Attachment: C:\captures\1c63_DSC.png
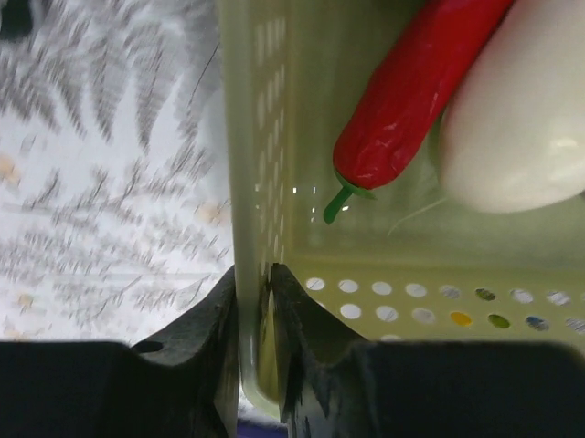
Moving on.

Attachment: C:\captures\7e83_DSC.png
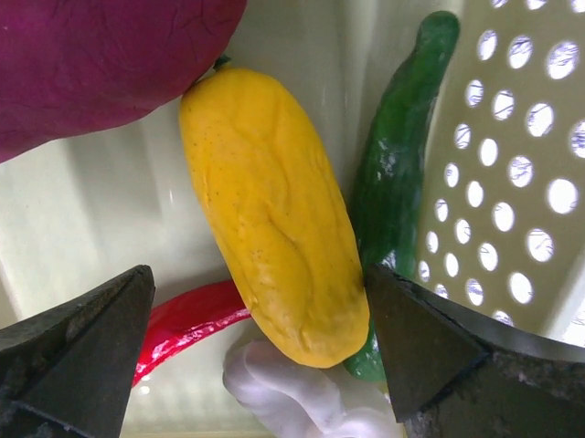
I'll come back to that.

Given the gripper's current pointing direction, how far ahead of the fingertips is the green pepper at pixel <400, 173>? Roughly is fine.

Approximately 3 cm

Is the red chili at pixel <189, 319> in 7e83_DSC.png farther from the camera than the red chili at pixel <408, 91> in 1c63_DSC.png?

Yes

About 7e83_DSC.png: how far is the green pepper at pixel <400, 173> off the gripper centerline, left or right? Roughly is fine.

Right: 5 cm

